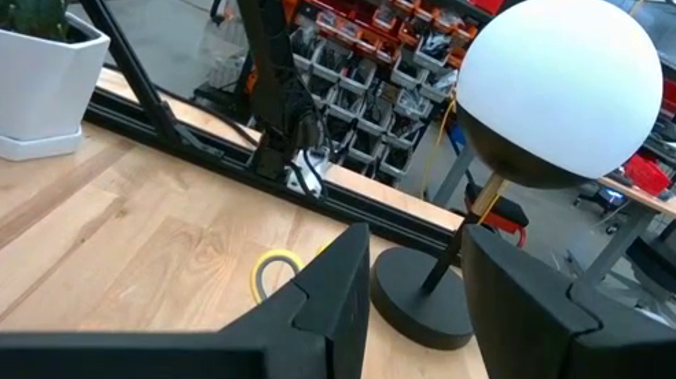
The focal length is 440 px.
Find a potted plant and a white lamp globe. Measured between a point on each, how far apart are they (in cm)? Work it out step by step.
Potted plant: pixel (25, 52), depth ≈ 42.5 cm
White lamp globe: pixel (558, 85), depth ≈ 39.8 cm
Offset across the image ≈ 50.7 cm
Depth offset = 42.5 - 39.8 = 2.7 cm
Distance = √(offset across the image² + depth offset²) = √(50.7² + 2.7²) = 50.8 cm
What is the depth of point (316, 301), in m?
0.07
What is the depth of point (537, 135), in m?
0.41
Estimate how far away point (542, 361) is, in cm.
6.5
